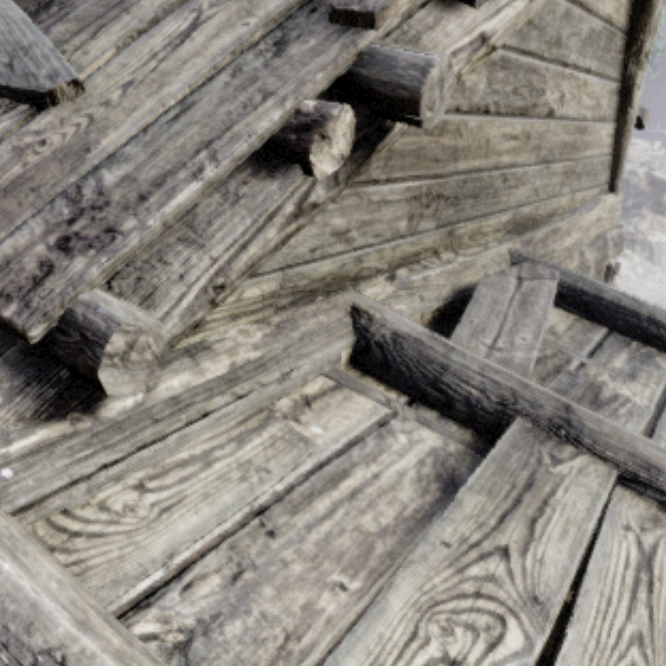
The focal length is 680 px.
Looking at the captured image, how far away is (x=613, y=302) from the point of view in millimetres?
4852

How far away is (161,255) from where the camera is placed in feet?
6.67

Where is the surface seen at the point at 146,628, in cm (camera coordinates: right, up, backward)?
(-44, -69, -149)

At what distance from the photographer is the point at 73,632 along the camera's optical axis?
1228 mm

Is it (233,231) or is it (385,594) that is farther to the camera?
(233,231)

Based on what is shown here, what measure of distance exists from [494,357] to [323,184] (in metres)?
1.44

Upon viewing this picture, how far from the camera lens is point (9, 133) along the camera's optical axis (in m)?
2.27

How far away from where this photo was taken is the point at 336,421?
2618 millimetres

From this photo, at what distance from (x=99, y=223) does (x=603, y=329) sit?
368 centimetres

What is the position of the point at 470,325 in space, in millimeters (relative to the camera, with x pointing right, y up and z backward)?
(664, 19, -3661)

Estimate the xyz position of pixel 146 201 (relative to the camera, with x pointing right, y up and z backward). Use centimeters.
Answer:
(-56, 38, -198)

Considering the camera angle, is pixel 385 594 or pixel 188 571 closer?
pixel 188 571

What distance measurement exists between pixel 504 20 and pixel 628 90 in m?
3.79

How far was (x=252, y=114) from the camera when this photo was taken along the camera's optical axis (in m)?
2.27

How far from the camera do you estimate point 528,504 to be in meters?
2.38

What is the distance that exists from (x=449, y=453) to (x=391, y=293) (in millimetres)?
1093

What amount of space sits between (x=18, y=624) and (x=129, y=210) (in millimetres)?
1193

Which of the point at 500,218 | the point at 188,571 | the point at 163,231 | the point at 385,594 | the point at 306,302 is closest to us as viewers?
the point at 188,571

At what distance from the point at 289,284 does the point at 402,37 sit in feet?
3.34

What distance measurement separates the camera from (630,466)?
2.74 metres

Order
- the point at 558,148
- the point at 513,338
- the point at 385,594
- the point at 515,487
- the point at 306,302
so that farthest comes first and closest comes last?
the point at 558,148
the point at 513,338
the point at 306,302
the point at 515,487
the point at 385,594

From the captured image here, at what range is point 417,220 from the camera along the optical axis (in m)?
3.69

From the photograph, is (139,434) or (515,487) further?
(515,487)
